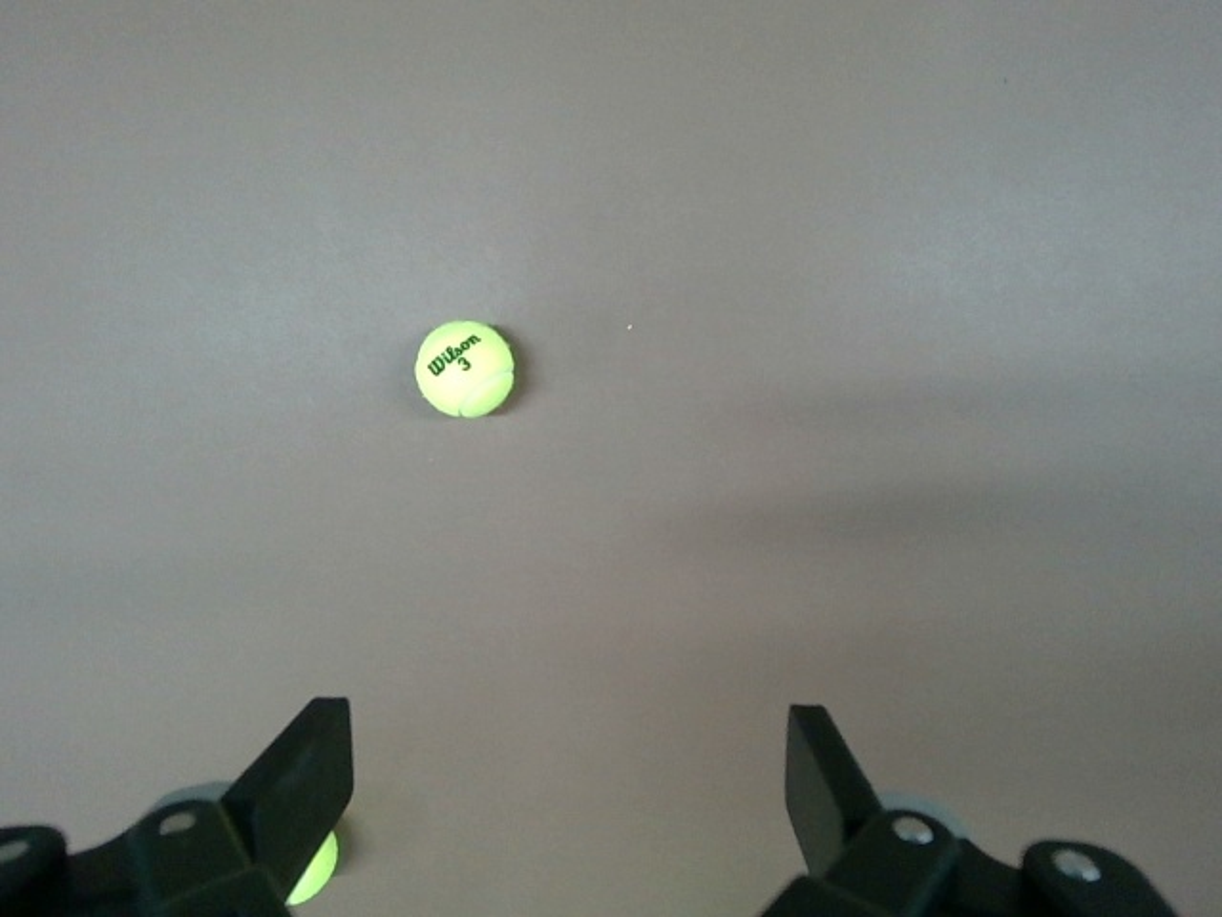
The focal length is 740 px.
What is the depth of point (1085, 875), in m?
0.10
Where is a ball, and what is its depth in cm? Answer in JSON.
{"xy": [464, 363], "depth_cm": 50.2}
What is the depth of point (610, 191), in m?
0.54
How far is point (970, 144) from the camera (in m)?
0.54
